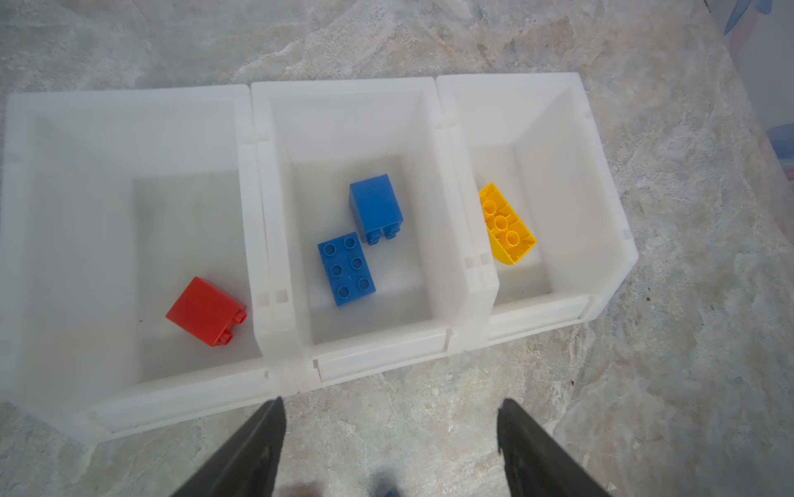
### Does the red lego at (x=205, y=311) have a width larger than 30 mm? (Y/N)
Y

### Quick check: how far is the blue lego at (x=373, y=201) from the red lego at (x=205, y=311)?
142 mm

